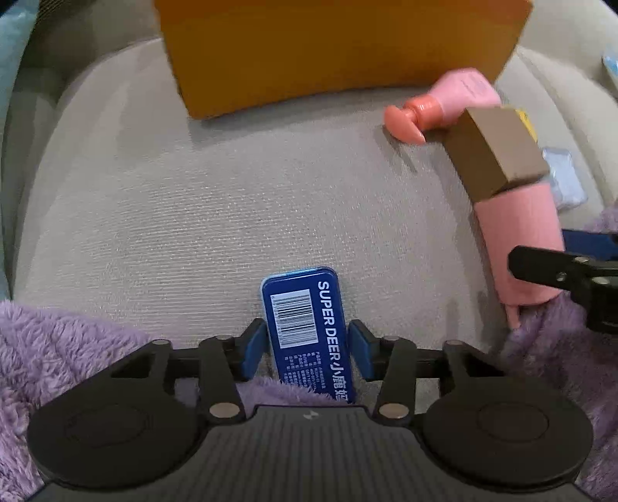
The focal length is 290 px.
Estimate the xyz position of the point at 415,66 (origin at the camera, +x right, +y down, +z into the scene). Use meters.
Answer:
(0.076, -0.147, 0.170)

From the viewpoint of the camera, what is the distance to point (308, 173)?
0.184 m

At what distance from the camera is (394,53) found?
155 mm

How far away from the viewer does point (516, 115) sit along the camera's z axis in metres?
0.147

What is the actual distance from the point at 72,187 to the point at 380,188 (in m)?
0.253

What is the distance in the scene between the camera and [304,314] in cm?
13.8

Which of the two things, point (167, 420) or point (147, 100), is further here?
point (147, 100)

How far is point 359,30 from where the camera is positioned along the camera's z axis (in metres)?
0.132

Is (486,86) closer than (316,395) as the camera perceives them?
No

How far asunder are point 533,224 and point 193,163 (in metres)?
0.222

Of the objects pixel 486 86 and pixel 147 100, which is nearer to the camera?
pixel 486 86

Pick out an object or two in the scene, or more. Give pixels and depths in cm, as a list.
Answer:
- blue tin (306, 328): 13.7 cm
- beige sofa seat (192, 201): 17.6 cm

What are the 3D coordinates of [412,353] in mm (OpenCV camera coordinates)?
(34, 31, 93)

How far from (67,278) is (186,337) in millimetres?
117

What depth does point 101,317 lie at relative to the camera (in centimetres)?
15.5

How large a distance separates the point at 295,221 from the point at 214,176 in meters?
0.065

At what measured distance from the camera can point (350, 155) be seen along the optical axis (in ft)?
0.620

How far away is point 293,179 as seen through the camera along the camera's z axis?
183mm
